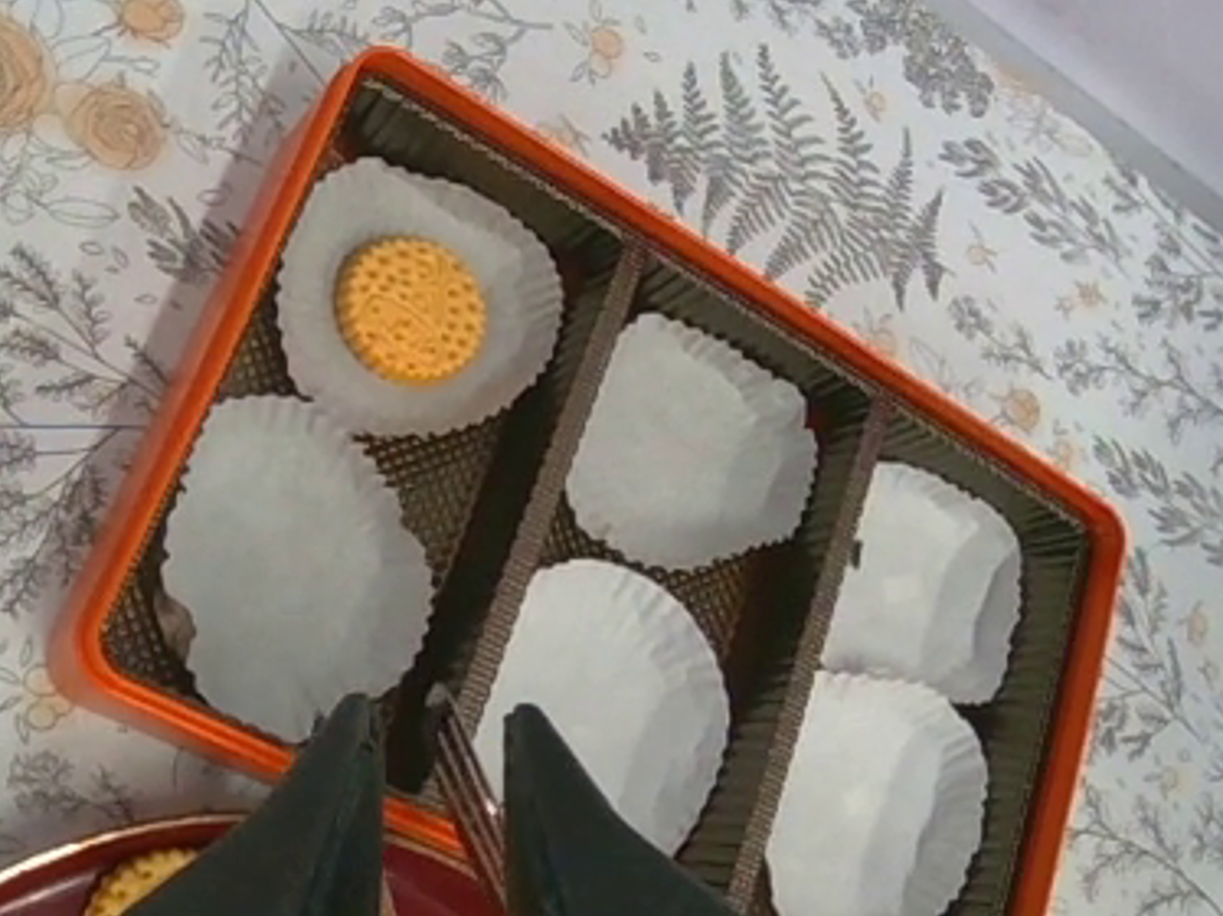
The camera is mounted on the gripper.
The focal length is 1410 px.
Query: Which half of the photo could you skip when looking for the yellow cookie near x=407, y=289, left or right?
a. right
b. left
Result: a
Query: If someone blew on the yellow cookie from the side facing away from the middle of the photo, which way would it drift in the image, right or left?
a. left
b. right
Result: b
